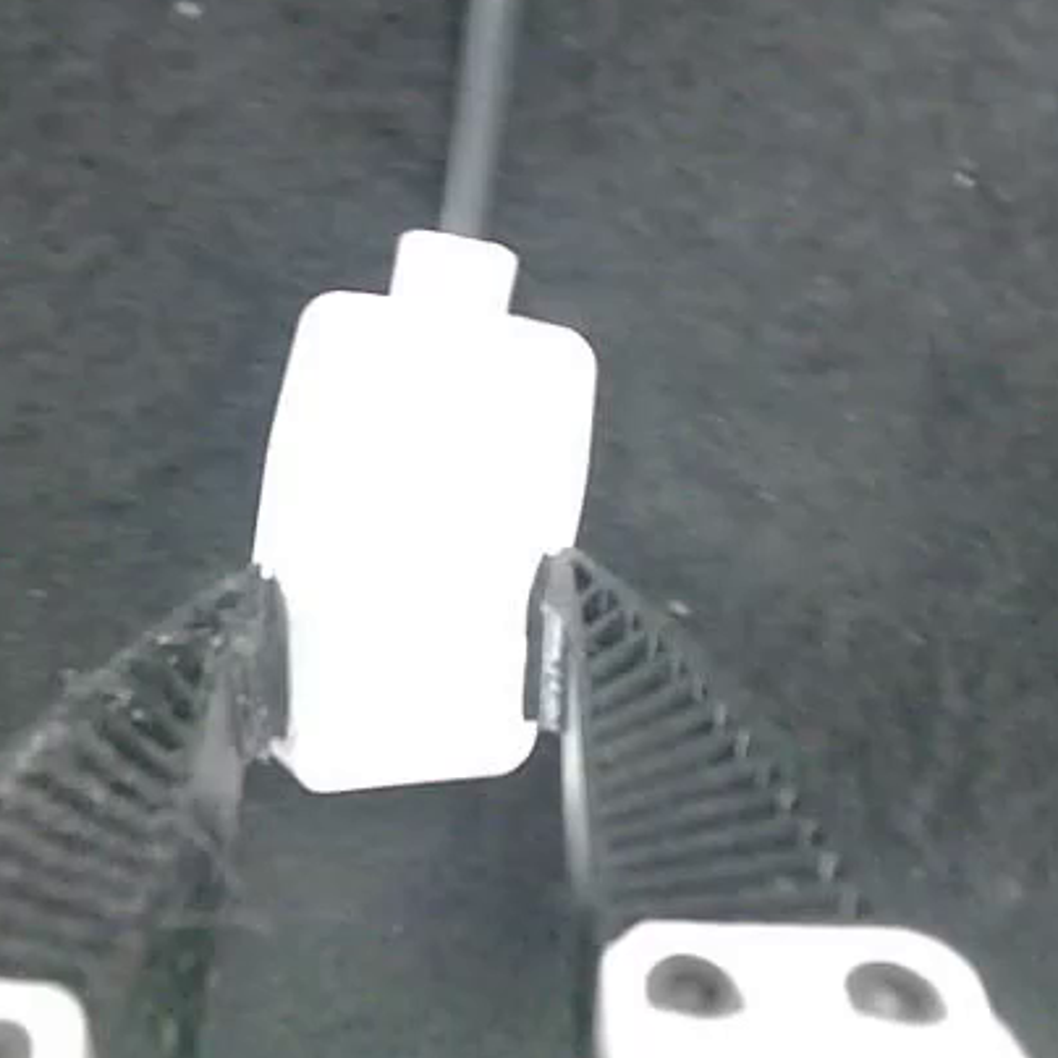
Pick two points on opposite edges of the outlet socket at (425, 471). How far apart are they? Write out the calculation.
True size ≈ 6.0 cm
Opposite edges: (368, 788), (468, 239)
Apparent size = √((468 - 368)² + (788 - 239)²) = 558 px
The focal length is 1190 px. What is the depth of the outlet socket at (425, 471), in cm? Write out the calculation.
Distance = focal length · true size / apparent size = 1190 · 6.0 / 558 = 12.8 cm
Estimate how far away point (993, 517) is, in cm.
14.2
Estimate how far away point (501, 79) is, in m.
0.130
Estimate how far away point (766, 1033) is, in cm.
7.2
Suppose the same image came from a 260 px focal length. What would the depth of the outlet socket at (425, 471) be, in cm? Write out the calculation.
Distance = focal length · true size / apparent size = 260 · 6.0 / 558 = 2.8 cm
